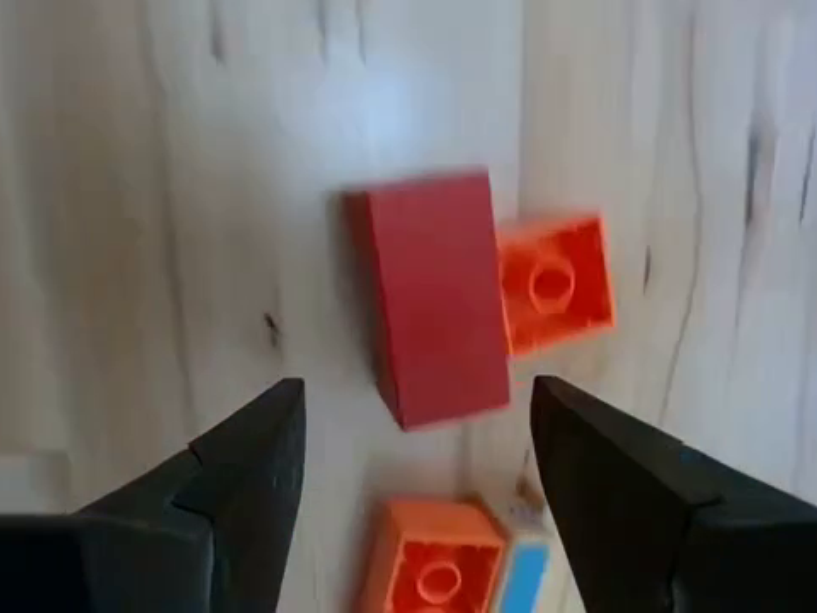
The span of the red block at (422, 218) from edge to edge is 2.9cm.
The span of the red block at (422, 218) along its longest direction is 5.7cm.
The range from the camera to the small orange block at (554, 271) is 14.4cm.
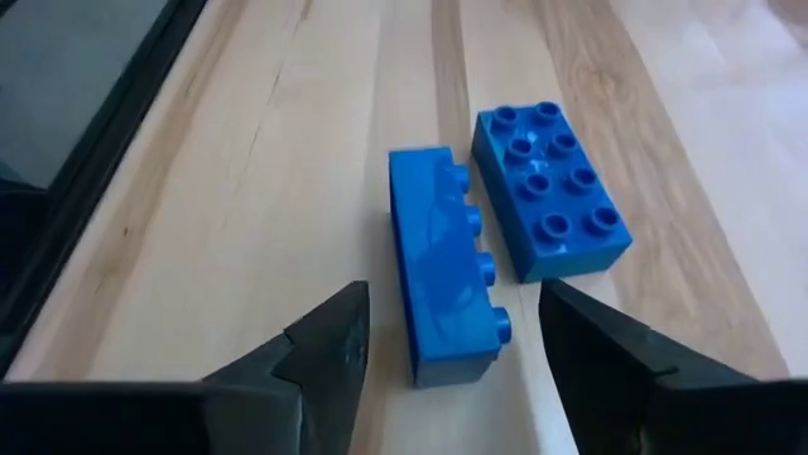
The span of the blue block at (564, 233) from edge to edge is 3.4cm.
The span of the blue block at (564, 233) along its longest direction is 6.3cm.
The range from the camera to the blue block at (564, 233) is 12.0cm.
